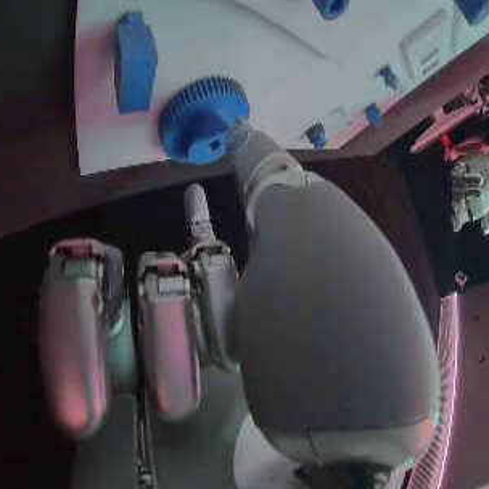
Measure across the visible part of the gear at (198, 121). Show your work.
Actual span ≈ 5.2 cm
Opposite edges: (174, 160), (227, 78)
Span in the image = √((227 - 174)² + (160 - 78)²) = 98 px
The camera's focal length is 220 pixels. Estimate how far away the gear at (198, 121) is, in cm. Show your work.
Distance = focal length · actual span / span in the image = 220 · 5.2 / 98 = 11.7 cm
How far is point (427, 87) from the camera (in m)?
0.272
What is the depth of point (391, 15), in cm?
10.3
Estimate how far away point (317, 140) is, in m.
0.236
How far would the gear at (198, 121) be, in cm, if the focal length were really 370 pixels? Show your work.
Distance = focal length · actual span / span in the image = 370 · 5.2 / 98 = 19.6 cm
